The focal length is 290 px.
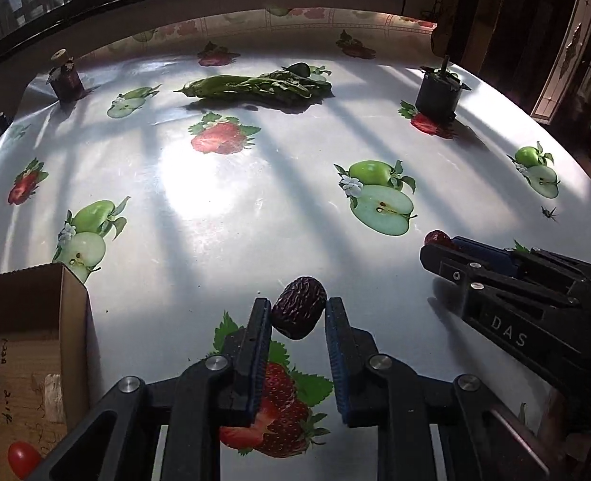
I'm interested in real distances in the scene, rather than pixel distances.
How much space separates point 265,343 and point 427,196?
8.66 inches

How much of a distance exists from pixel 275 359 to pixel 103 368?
0.117m

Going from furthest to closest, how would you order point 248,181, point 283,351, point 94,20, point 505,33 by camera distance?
point 505,33, point 94,20, point 248,181, point 283,351

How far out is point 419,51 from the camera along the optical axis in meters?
0.498

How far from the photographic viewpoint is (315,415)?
147mm

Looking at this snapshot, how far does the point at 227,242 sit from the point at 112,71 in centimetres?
47.9

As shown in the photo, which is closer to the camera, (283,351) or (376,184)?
(283,351)

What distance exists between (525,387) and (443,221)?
16.1 centimetres

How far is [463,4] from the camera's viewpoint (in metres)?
0.826

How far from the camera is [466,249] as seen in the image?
18.3 centimetres

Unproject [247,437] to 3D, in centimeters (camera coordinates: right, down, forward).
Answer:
(-2.8, 11.2, 13.7)

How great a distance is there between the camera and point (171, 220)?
0.725ft

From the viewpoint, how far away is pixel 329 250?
8.39 inches

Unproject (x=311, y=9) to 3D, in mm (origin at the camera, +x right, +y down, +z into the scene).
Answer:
(29, -434, 424)

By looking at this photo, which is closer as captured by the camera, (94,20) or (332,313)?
(332,313)

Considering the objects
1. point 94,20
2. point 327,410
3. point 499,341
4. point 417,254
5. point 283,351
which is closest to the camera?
point 499,341

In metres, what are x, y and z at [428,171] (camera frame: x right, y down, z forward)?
(0.139, -0.071, 0.276)

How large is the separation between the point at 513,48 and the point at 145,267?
1531mm

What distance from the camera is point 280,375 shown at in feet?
0.527

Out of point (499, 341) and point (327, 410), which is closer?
point (499, 341)

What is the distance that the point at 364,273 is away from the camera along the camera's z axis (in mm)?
203

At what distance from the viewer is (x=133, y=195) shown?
0.774 ft

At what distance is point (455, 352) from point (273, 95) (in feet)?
1.079
